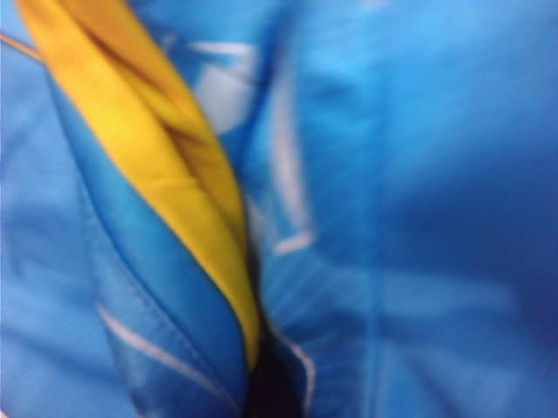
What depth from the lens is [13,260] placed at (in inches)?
5.58

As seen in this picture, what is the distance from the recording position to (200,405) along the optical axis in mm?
76

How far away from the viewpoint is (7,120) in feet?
0.427

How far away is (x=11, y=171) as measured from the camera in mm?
133

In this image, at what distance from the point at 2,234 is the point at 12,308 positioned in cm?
2.8

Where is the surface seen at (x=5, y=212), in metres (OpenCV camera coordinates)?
(-0.096, 0.001, 0.138)

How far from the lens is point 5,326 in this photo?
0.148m

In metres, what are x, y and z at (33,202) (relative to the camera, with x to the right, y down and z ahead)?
(-0.084, -0.002, 0.133)

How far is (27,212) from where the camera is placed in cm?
13.5

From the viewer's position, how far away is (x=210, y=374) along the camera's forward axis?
0.251ft

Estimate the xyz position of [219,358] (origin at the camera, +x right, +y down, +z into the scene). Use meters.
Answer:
(-0.013, 0.030, 0.078)

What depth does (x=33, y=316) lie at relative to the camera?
14.4cm

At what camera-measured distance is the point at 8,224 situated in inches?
5.45
